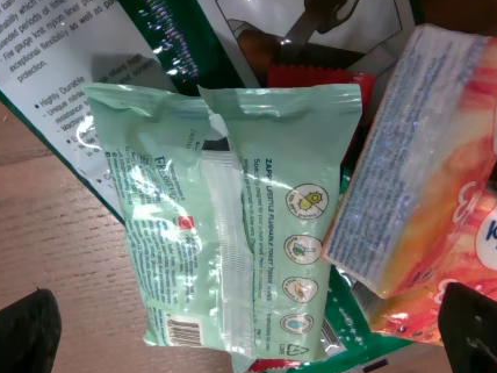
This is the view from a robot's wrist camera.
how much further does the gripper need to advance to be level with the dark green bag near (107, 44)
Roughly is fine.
5 cm
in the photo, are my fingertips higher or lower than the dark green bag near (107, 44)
Lower
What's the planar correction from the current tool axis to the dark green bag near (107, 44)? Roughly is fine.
4 cm to the left / 6 cm up
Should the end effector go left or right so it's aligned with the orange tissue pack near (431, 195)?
Right
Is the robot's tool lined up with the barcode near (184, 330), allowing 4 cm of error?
No
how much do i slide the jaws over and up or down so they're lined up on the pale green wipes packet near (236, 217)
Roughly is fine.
0 cm to the left / 1 cm up
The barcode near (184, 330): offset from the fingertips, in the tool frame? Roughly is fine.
2 cm to the left / 5 cm down / 5 cm forward
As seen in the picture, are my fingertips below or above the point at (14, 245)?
Below
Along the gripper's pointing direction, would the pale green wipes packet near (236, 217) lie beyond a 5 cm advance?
No
